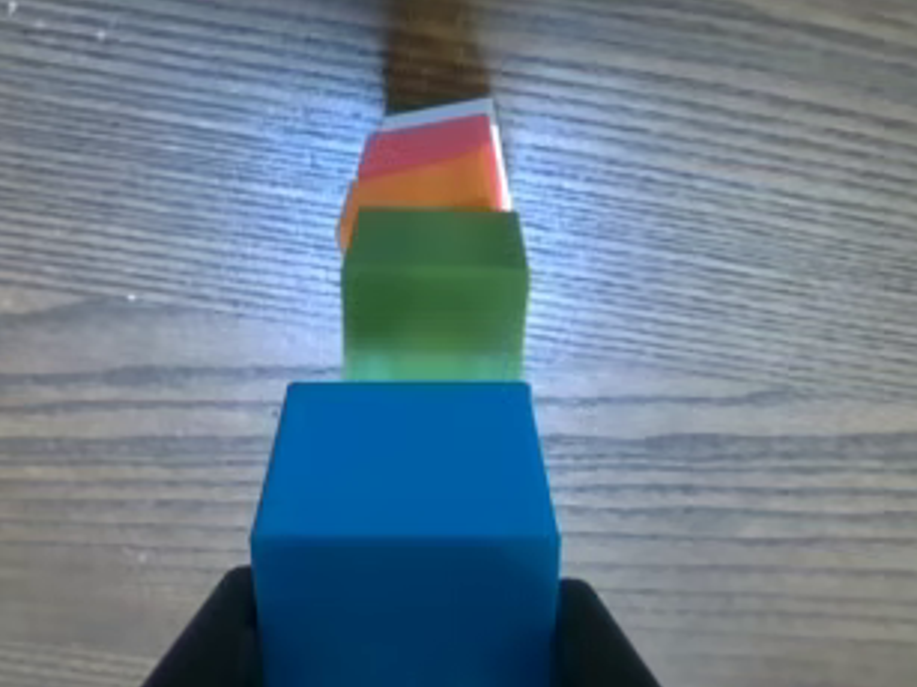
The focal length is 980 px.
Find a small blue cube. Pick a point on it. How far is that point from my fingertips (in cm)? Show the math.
Where the fingertips would meet: pixel (405, 630), depth ≈ 9.9 cm
Small blue cube: pixel (401, 527), depth ≈ 8.1 cm
Ahead = object depth − fingertip depth = 8.1 − 9.9 = -1.8 cm
Right of the fingertips ≈ 0.0 cm
Down from the fingertips ≈ -1.4 cm
Total distance = √(ahead² + right² + down²) = √((-1.8)² + 0.0² + (-1.4)²) = 2.3 cm
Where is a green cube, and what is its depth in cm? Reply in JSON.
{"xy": [437, 279], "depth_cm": 12.2}
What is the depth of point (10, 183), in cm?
23.6
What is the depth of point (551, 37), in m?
0.218
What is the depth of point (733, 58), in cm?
21.8
